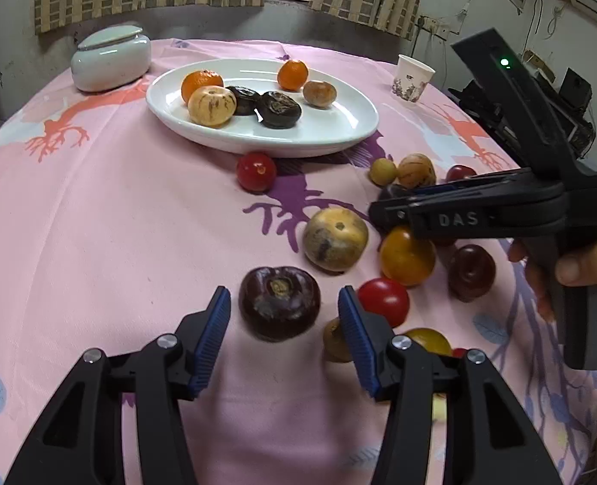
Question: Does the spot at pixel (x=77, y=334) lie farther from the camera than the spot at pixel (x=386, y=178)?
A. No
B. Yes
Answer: A

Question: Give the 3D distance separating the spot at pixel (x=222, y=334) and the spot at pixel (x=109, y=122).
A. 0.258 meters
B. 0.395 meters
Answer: A

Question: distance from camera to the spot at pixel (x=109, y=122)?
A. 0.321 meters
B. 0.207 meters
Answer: B

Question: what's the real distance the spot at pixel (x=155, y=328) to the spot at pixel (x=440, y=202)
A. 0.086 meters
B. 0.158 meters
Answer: B

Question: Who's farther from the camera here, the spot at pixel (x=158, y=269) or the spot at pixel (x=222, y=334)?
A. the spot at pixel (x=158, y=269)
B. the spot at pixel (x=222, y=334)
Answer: A

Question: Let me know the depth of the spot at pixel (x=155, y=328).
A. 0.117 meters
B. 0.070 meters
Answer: A

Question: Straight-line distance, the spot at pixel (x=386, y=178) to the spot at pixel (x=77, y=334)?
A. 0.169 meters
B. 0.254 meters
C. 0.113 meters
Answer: B

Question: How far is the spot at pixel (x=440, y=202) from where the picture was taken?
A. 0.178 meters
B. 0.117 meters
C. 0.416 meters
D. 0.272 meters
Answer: B

